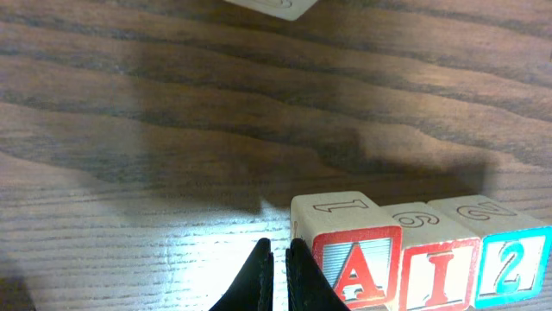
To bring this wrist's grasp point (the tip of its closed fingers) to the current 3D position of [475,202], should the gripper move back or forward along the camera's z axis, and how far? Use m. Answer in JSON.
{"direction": "forward", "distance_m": 0.022}

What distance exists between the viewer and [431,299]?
96mm

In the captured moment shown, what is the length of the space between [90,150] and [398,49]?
115 mm

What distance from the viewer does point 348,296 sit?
88mm

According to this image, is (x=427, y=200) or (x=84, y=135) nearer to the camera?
(x=84, y=135)

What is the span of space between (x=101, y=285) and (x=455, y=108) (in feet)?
0.512

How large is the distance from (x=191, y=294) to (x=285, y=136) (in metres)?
0.074

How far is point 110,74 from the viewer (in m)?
0.089

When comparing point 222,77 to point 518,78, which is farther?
point 518,78

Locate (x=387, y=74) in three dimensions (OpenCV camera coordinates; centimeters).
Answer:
(4.1, -3.1, 10.5)

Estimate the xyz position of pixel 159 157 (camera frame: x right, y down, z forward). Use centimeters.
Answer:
(-4.2, 0.1, 9.8)

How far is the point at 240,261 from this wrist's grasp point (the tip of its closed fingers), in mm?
25

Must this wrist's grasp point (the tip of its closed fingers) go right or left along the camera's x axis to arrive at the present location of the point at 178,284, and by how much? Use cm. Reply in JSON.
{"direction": "left", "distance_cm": 3.8}

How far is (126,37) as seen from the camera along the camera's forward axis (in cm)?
8.7

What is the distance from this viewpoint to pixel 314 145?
107 mm

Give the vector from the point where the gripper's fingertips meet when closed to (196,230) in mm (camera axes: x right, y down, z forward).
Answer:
(-30, -5, 12)

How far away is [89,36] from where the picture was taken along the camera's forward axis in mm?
85

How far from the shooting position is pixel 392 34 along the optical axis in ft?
0.334

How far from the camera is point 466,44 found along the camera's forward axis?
10.8 cm

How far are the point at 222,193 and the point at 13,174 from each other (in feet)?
0.223

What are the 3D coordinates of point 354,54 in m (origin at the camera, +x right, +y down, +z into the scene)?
(0.028, -0.037, 0.101)

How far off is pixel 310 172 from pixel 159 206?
0.057 metres

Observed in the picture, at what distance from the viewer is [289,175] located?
0.354ft

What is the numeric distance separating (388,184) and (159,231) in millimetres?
93
